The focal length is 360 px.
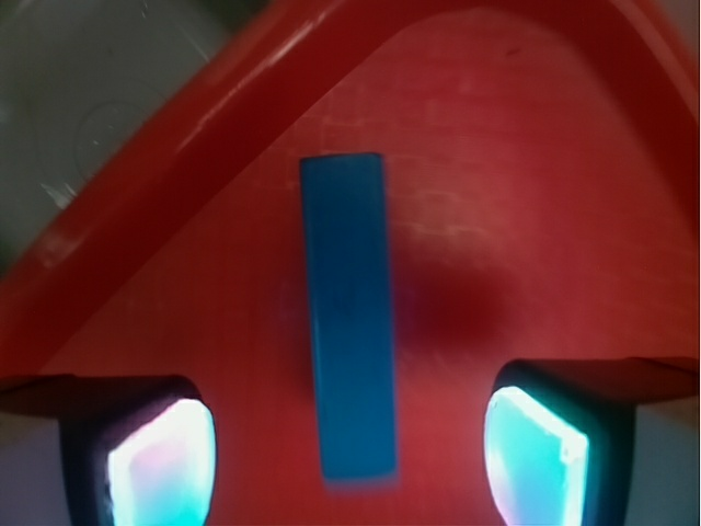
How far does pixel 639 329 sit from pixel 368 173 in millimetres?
120

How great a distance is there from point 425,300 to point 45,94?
14.6cm

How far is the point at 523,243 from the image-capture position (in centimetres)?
12.2

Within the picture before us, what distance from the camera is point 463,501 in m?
0.136

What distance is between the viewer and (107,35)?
0.109 metres

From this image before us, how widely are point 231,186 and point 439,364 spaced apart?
0.307ft

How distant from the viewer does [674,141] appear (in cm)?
11.2

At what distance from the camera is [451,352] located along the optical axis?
5.00 inches

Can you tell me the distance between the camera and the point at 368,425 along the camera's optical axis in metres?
0.114

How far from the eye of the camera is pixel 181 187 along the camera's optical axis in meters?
0.110

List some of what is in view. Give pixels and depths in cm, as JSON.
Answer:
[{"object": "blue block", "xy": [347, 311], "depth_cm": 10.9}]

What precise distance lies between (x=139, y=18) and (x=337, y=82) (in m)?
0.068

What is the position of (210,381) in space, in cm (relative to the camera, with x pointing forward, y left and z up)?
(12.6, 4.3, -4.0)

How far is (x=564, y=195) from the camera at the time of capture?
12.0 centimetres

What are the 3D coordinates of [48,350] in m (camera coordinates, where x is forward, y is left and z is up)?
(0.119, 0.099, -0.029)
